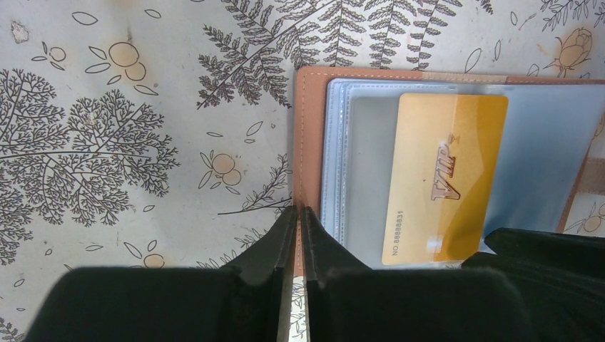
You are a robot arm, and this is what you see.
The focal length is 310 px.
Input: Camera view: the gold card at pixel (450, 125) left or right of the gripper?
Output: Right
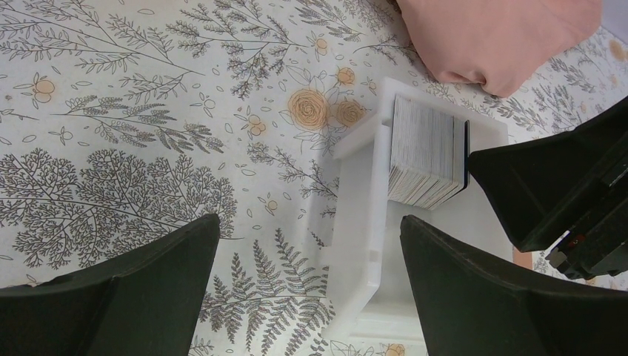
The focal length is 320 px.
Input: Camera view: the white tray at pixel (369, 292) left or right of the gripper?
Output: Right
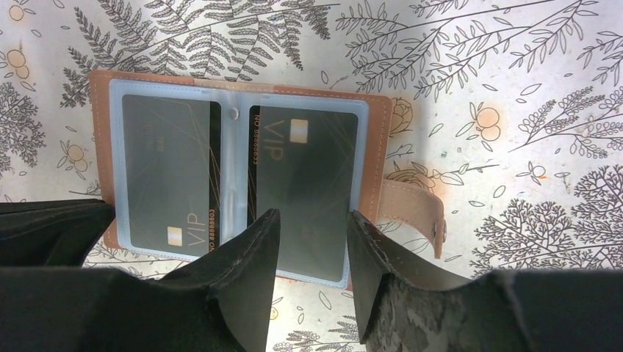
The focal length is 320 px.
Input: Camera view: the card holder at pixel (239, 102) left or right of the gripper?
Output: Left
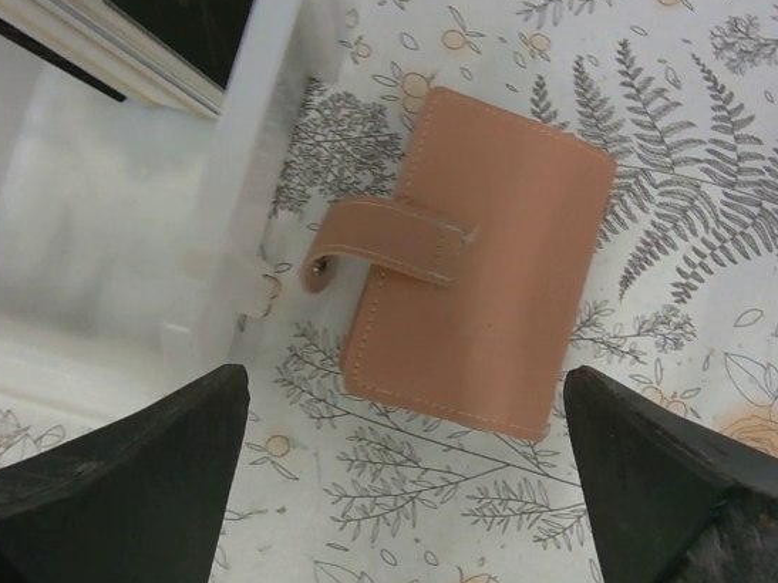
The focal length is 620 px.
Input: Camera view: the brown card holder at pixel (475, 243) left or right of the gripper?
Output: Right
